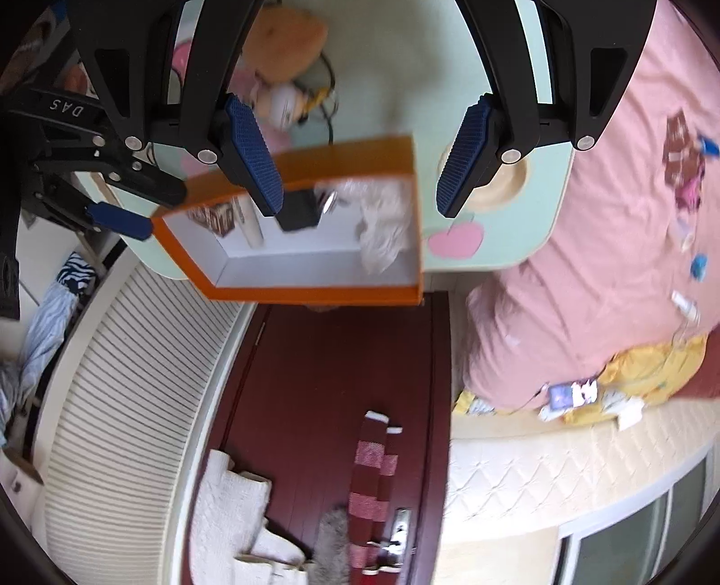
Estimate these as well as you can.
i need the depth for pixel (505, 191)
0.218 m
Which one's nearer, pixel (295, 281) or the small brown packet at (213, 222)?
the small brown packet at (213, 222)
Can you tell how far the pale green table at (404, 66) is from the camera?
0.144 m
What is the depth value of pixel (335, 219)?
0.266 m
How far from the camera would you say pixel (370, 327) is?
1.037 m
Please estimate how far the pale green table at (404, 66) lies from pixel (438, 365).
0.892 m
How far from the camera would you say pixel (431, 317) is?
1.035 m
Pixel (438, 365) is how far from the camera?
0.891 m
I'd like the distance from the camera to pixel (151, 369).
0.603 m
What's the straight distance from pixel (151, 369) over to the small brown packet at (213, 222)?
0.667 m
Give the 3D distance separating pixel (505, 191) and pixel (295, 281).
0.223 m
